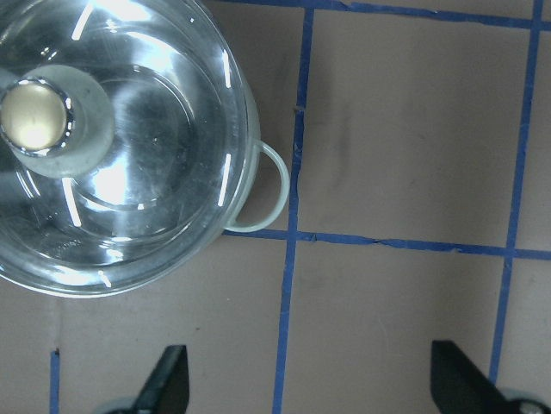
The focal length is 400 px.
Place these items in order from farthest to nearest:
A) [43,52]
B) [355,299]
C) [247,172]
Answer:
[355,299] > [43,52] > [247,172]

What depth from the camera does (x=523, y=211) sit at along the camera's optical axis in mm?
430

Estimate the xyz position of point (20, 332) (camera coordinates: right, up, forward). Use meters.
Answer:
(-0.281, -0.137, 0.435)

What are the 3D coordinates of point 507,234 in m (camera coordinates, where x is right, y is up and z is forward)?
(0.249, -0.029, 0.432)

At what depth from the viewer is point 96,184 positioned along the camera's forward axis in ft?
1.187

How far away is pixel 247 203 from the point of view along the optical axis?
1.392 feet

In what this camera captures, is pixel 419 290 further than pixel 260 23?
Yes

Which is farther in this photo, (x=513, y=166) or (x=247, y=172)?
(x=513, y=166)

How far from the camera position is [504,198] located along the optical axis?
1.406 ft

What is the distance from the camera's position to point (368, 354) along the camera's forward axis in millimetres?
442

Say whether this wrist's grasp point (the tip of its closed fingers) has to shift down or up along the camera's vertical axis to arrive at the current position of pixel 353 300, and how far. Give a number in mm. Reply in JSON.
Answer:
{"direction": "down", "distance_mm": 44}

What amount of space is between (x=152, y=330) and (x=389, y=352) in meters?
0.261

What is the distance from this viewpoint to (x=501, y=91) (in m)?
0.418

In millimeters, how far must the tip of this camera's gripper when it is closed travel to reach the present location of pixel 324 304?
283

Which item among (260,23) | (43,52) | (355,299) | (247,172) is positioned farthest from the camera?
(355,299)

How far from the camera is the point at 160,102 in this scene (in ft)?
1.192

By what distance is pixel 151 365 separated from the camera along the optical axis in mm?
440

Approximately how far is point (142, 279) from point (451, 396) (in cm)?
23.1

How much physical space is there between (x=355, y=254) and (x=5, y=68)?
0.359 meters

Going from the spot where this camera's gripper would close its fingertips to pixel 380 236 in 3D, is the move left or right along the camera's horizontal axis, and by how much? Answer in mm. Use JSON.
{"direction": "right", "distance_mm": 99}

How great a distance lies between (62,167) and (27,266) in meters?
0.099

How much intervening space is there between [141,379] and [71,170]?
0.940 ft

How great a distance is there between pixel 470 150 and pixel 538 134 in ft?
0.244

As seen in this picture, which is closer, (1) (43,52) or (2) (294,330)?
(1) (43,52)

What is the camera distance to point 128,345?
43.7cm

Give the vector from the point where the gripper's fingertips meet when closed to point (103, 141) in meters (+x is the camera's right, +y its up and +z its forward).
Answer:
(-0.121, 0.099, 0.092)

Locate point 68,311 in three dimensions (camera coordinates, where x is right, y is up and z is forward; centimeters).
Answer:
(-22.6, -11.3, 43.3)
